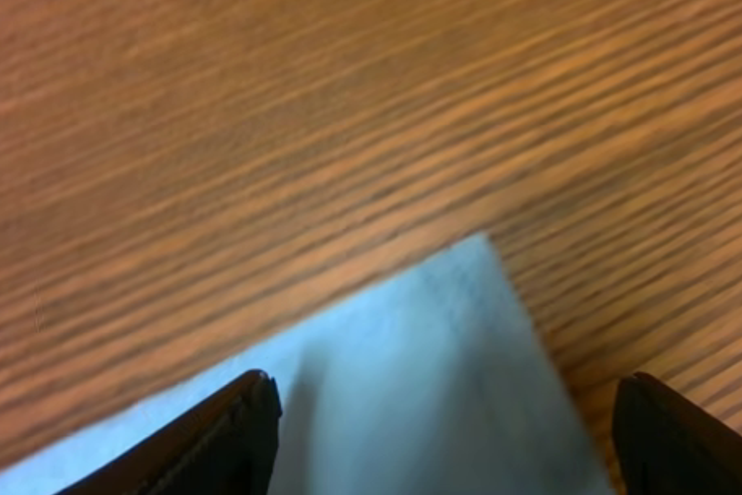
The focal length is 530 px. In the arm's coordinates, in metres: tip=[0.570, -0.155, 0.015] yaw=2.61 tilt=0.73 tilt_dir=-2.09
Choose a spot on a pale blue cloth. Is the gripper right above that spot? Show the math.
Pale blue cloth: pixel (429, 413)
Spot straight below the gripper: (446, 396)
Error right in the picture ≈ -0.003 m
Error up in the picture ≈ -0.003 m
Picture right, in the arm's axes = (cos(yaw), sin(yaw)) = (cos(2.61), sin(2.61)) = (-0.862, 0.507)
Picture up, in the arm's axes = (-sin(yaw), cos(yaw)) = (-0.507, -0.862)
Move = error right * picture right + error up * picture up = -0.003 * (-0.862, 0.507) + (-0.003) * (-0.507, -0.862) = (0.004, 0.001) m
Target = tip + move = (0.570, -0.155) + (0.004, 0.001) = (0.574, -0.154) m
Length of the move = sqrt(0.004^2 + 0.001^2) = 0.004 m
Lined up (within 0.02 m)? 0.004 < 0.02, so yes
